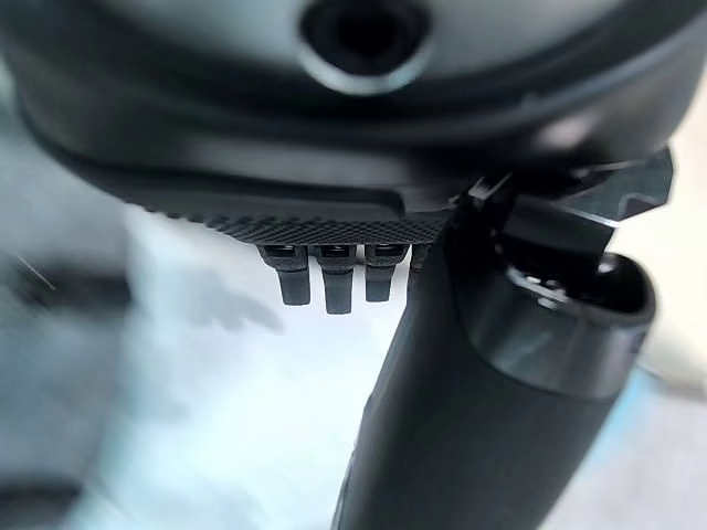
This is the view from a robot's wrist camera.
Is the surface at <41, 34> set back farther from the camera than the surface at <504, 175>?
no
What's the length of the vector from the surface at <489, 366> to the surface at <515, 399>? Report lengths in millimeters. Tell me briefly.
The straight-line distance between the surface at <489, 366> and the surface at <515, 399> is 7 mm.
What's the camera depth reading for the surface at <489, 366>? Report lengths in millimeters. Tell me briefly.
The z-distance from the camera to the surface at <489, 366> is 61 mm.
